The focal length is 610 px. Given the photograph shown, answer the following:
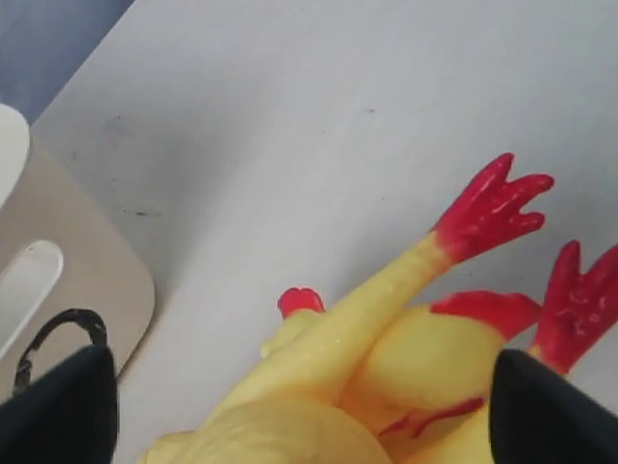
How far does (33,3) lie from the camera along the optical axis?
25.80 inches

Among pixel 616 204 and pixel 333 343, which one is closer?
pixel 333 343

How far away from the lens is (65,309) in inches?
12.20

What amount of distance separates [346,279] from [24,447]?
286 millimetres

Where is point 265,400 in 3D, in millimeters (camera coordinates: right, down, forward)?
(-13, 51, 185)

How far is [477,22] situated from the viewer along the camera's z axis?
1.509ft

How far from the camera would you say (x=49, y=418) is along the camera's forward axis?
0.09 m

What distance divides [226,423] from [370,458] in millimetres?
43

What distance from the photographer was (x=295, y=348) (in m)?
0.20

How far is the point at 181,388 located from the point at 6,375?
0.10m

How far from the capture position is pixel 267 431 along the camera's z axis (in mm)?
168

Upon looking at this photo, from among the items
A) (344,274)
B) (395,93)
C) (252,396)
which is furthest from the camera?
(395,93)

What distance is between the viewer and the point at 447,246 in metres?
0.19

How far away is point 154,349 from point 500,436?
0.29m

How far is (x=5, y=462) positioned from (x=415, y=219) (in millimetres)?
315

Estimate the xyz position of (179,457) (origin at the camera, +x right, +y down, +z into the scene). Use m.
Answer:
(-0.040, 0.069, 0.187)

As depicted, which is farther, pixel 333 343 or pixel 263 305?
pixel 263 305

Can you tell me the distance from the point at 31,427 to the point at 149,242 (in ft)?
1.15

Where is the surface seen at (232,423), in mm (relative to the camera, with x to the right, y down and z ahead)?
(-22, 56, 176)

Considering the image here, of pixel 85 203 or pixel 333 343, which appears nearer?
pixel 333 343

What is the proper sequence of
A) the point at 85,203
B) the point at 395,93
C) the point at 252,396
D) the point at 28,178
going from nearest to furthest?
the point at 252,396 < the point at 28,178 < the point at 85,203 < the point at 395,93

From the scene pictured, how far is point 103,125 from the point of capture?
20.77 inches

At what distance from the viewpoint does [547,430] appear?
9.7 cm
